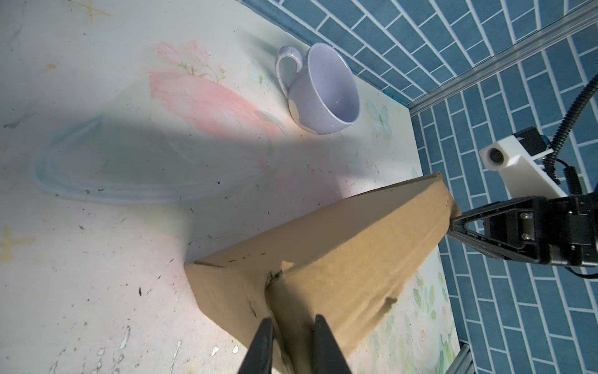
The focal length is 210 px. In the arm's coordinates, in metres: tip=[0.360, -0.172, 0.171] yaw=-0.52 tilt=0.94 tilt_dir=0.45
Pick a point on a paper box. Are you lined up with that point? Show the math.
Paper box: at (333, 264)
Going straight down, the gripper lands at: (292, 319)
Error right in the picture ≈ 0.020 m
Error up in the picture ≈ 0.022 m
Picture right, in the arm's axes = (cos(yaw), sin(yaw)) = (cos(-0.52), sin(-0.52)) = (0.868, -0.497)
Picture up, in the arm's axes = (-sin(yaw), cos(yaw)) = (0.497, 0.868)
Move = error right · picture right + error up · picture up = 0.020 · (0.868, -0.497) + 0.022 · (0.497, 0.868) = (0.028, 0.009) m
Goal = tip + move = (0.360, -0.172) + (0.028, 0.009) = (0.388, -0.163) m
Length of the move = √(0.028² + 0.009²) = 0.029 m
Lined up (within 0.02 m)? 0.029 ≥ 0.02, so no
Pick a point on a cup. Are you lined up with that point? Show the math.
Cup: at (337, 98)
Going straight down, the gripper lands at: (292, 319)
Error right in the picture ≈ 0.188 m
Error up in the picture ≈ 0.278 m
Picture right, in the arm's axes = (cos(yaw), sin(yaw)) = (cos(-0.52), sin(-0.52)) = (0.868, -0.497)
Picture up, in the arm's axes = (-sin(yaw), cos(yaw)) = (0.497, 0.868)
Move = error right · picture right + error up · picture up = 0.188 · (0.868, -0.497) + 0.278 · (0.497, 0.868) = (0.301, 0.148) m
Goal = tip + move = (0.360, -0.172) + (0.301, 0.148) = (0.661, -0.024) m
Length of the move = √(0.301² + 0.148²) = 0.335 m
Lined up (within 0.02 m)? 0.335 ≥ 0.02, so no
